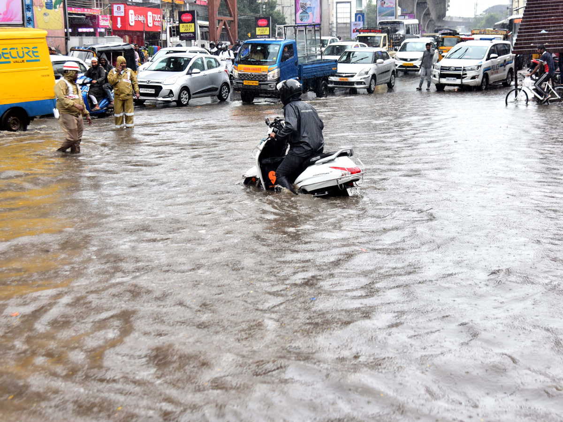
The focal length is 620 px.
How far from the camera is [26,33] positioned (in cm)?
1295

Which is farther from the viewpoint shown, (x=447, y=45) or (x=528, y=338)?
(x=447, y=45)

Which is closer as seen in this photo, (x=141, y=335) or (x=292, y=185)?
(x=141, y=335)

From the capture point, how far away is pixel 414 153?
10.9 metres

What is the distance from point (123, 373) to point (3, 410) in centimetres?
65

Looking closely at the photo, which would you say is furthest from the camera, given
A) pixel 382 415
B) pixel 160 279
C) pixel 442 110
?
pixel 442 110

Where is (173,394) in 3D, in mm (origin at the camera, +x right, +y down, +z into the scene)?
(-588, 997, 3361)

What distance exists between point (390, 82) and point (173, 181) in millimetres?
18327

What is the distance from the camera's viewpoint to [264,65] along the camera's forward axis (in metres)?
19.5

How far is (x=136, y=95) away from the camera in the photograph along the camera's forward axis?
14.2 metres

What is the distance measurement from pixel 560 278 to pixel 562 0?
20.7 metres

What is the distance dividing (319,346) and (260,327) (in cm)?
46

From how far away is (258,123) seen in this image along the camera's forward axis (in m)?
15.4

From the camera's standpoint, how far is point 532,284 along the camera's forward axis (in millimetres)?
4938

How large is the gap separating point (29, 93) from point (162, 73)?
639 cm

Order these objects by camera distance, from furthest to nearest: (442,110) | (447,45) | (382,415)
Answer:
(447,45), (442,110), (382,415)

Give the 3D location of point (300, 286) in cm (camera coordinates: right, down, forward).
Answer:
(15, 60, 489)

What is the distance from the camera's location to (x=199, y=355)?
379 centimetres

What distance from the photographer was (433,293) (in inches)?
188

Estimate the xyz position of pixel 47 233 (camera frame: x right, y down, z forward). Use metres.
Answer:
(-2.40, 0.23, 6.34)

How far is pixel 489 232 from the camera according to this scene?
6.32m

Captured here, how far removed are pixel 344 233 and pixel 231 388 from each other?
3165mm

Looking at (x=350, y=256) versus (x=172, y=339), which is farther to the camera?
(x=350, y=256)
